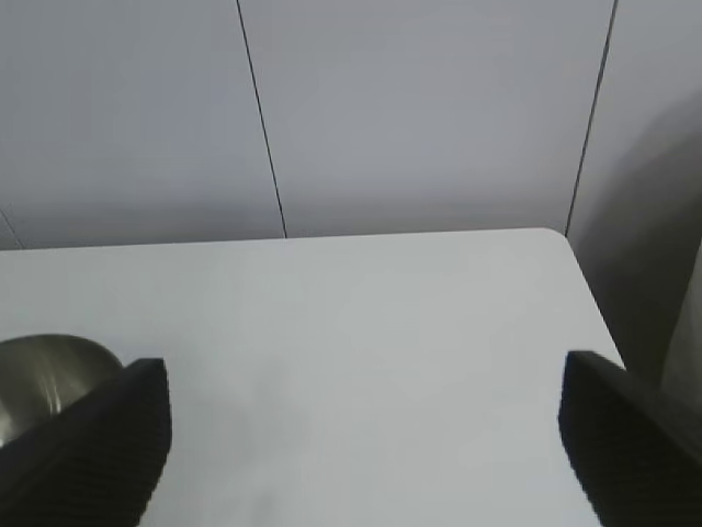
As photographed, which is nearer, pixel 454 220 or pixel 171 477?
pixel 171 477

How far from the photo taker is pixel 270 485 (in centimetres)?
44.2

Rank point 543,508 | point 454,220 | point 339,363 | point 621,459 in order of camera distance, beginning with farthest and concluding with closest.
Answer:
1. point 454,220
2. point 339,363
3. point 543,508
4. point 621,459

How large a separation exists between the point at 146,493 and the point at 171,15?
589 millimetres

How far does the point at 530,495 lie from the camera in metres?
0.424

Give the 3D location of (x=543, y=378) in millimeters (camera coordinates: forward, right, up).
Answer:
(516, 172, -116)

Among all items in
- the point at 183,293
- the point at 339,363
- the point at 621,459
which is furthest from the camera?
the point at 183,293

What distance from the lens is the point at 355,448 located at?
0.465 meters

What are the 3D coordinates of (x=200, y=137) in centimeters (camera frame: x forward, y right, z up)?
(68.0, -18.6, 13.7)

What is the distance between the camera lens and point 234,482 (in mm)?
446

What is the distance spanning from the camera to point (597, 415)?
0.107 meters

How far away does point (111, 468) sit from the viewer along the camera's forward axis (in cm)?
9.7

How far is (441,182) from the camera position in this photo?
27.67 inches

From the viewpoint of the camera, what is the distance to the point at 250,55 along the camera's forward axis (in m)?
0.619

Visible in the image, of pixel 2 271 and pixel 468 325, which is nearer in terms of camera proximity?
pixel 468 325

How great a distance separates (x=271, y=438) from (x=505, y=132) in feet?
1.399

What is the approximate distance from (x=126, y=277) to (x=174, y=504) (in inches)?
12.66

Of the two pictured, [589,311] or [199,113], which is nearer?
[589,311]

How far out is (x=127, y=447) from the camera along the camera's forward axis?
0.335ft

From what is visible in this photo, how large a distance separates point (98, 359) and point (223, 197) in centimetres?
29.9

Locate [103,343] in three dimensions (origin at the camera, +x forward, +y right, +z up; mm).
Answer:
(584, -258, -94)

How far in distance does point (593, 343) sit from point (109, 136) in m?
0.591

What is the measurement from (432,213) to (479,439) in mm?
333
